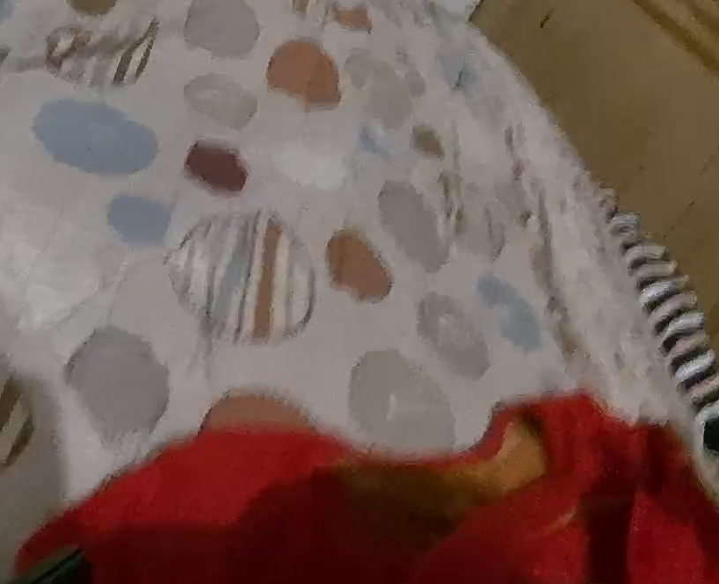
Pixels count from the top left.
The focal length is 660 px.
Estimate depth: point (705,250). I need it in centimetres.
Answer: 100.8 cm
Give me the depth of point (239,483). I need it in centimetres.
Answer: 24.0 cm
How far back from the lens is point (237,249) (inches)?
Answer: 13.5 in
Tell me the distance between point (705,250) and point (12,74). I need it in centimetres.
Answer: 104.1 cm
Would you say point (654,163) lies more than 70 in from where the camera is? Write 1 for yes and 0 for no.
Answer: 0
